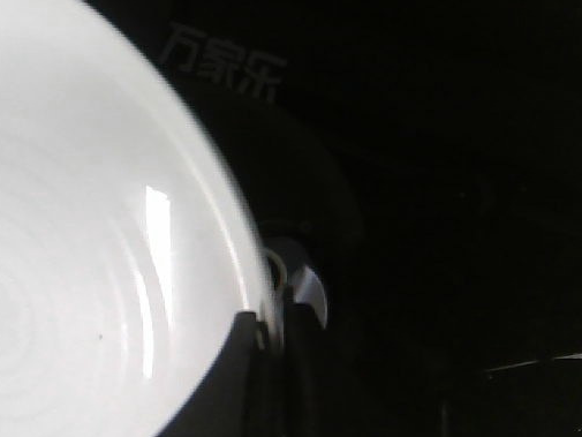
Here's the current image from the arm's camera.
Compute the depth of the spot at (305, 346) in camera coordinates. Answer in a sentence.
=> The spot at (305, 346) sits about 9.5 centimeters away.
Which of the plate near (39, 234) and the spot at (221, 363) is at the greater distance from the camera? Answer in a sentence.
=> The plate near (39, 234), it's more distant.
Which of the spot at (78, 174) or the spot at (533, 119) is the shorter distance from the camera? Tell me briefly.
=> The spot at (78, 174).
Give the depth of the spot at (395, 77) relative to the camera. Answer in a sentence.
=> The spot at (395, 77) sits about 17.9 centimeters away.
